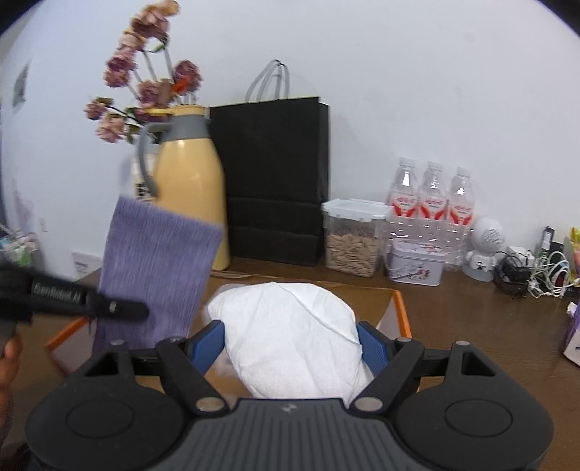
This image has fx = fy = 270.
**Question:** The black paper bag at pixel <272, 178> closer than 120 centimetres to the lens? (Y/N)
**Answer:** Y

**Question:** What's the distance from my viewpoint to the tin at pixel <417, 265> (cm)?
**Answer:** roughly 46.1 centimetres

**Question:** Distance of the cereal container at pixel <352, 236> from the lens (cm)?
**Answer:** roughly 48.3 centimetres

**Question:** Farther one, the white folded towel at pixel <294, 333> or the yellow thermos jug at pixel <189, 181>?
**Answer:** the yellow thermos jug

**Question:** Could you estimate how far the surface at <103, 235> is from the camera (cm)?
**Answer:** roughly 90.3 centimetres

